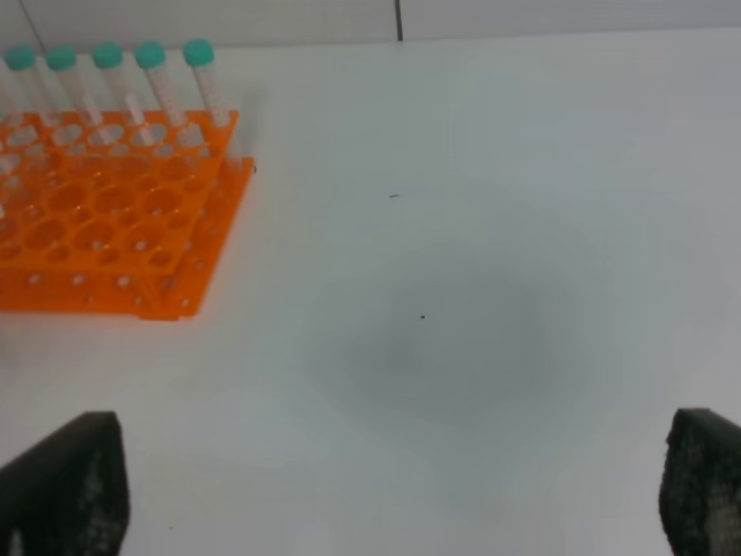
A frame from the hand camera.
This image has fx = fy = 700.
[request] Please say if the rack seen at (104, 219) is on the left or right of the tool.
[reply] left
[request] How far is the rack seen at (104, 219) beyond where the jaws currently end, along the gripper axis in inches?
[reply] 14
